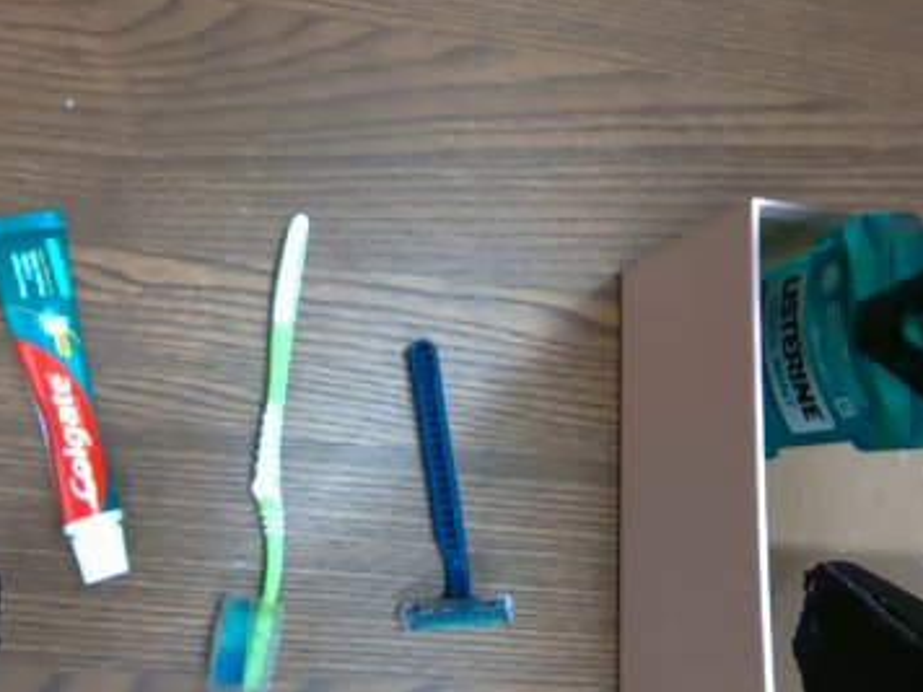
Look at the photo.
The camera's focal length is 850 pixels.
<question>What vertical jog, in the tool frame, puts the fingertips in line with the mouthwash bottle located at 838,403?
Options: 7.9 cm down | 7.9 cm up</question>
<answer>7.9 cm down</answer>
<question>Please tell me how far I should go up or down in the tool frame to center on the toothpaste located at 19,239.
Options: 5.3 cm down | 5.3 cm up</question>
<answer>5.3 cm down</answer>
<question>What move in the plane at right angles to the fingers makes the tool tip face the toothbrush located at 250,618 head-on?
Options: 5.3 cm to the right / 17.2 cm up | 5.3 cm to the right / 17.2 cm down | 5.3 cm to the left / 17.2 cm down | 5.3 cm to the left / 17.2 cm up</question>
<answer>5.3 cm to the left / 17.2 cm down</answer>
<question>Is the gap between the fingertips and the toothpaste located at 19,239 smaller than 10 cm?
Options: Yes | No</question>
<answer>No</answer>
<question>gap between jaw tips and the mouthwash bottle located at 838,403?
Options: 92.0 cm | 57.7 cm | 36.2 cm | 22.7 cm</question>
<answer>22.7 cm</answer>
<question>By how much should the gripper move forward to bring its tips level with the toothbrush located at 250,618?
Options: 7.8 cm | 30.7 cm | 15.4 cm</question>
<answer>15.4 cm</answer>
